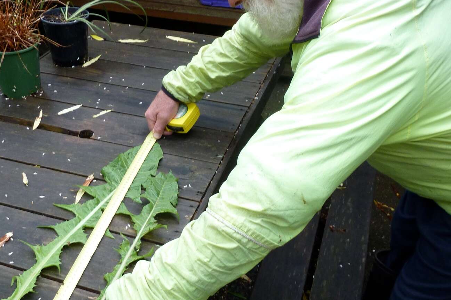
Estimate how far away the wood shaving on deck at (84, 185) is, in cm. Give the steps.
Edge pixels: (92, 174), (74, 202)
Physical size ≈ 13.6 cm
Size in the image = √((92 - 74)² + (202 - 174)²) = 33 px
Focal length ≈ 480 px
Depth = focal length · physical size / size in the image = 480 · 13.6 / 33 = 197.8 cm
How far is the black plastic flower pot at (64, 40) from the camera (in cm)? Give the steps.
Edge pixels: (65, 6), (65, 67)
Physical size ≈ 34.1 cm
Size in the image = 67 - 6 = 61 px
Depth = focal length · physical size / size in the image = 480 · 34.1 / 61 = 268.3 cm
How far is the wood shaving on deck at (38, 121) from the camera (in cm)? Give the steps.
Edge pixels: (42, 109), (33, 130)
Physical size ≈ 11.3 cm
Size in the image = √((42 - 33)² + (130 - 109)²) = 23 px
Depth = focal length · physical size / size in the image = 480 · 11.3 / 23 = 235.8 cm
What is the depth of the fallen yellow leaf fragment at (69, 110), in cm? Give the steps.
Edge pixels: (57, 114), (82, 105)
Physical size ≈ 13.4 cm
Size in the image = √((82 - 57)² + (114 - 105)²) = 27 px
Depth = focal length · physical size / size in the image = 480 · 13.4 / 27 = 238.2 cm
